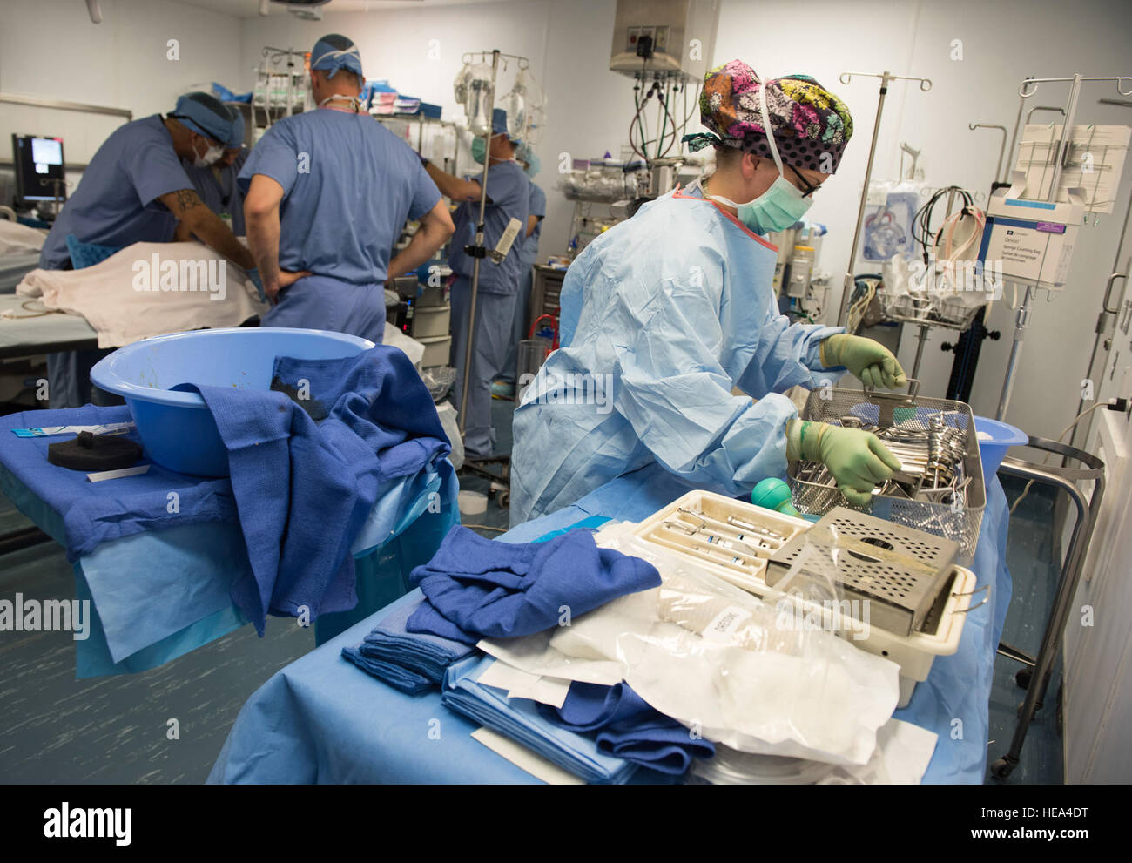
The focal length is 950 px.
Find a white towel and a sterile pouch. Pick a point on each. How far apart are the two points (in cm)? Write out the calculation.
White towel: at (150, 293), depth ≈ 288.9 cm
Sterile pouch: at (737, 660), depth ≈ 105.0 cm
Difference across the image ≈ 159.6 cm
Depth difference = 288.9 − 105.0 = 183.9 cm
Straight-line distance = √(difference across the image² + depth difference²) = √(159.6² + 183.9²) = 243.5 cm
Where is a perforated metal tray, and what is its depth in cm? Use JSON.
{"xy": [876, 565], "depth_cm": 120.0}
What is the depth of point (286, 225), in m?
2.730
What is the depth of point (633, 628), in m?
1.111
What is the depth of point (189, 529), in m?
1.291
